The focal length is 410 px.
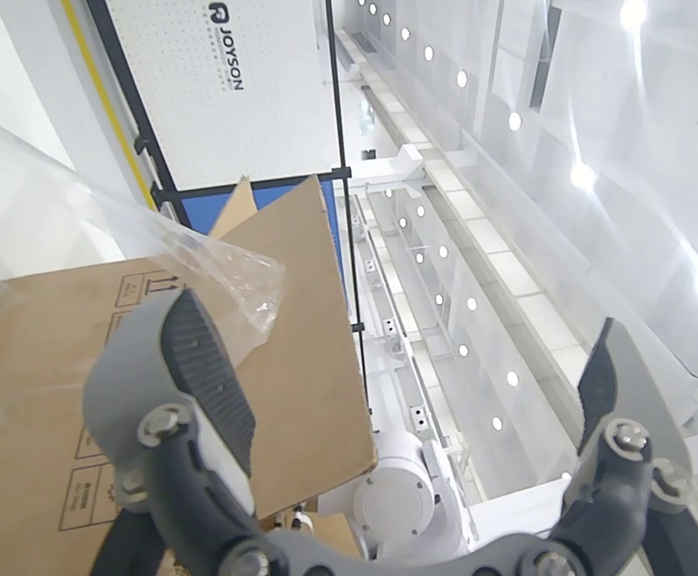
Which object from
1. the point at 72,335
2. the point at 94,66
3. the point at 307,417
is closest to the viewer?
the point at 307,417

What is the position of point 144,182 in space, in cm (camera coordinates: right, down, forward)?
(-112.3, -58.1, 236.2)

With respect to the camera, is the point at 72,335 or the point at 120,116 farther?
the point at 120,116

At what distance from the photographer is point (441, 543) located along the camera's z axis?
33.5 cm

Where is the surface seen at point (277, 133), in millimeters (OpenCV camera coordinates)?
(-405, -881, 2383)

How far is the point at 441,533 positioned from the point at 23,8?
2057 mm

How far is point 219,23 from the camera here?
200.2 cm

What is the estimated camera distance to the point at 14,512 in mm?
219

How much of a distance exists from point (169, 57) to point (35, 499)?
7.650 feet

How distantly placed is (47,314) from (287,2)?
2160mm

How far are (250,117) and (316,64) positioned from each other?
455 mm

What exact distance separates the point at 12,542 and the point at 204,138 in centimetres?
242.6

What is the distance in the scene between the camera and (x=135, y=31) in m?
1.98

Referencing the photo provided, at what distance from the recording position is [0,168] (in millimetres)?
365

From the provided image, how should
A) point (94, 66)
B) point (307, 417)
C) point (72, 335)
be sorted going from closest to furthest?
point (307, 417), point (72, 335), point (94, 66)

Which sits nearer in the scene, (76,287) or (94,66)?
(76,287)

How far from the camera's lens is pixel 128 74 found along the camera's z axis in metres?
2.09

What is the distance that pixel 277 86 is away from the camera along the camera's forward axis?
2.22 m

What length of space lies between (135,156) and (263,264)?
7.977 ft

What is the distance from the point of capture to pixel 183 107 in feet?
7.31

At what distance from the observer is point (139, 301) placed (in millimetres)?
315

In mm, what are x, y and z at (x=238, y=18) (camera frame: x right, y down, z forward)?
(-530, -1285, 1996)

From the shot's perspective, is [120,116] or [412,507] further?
[120,116]
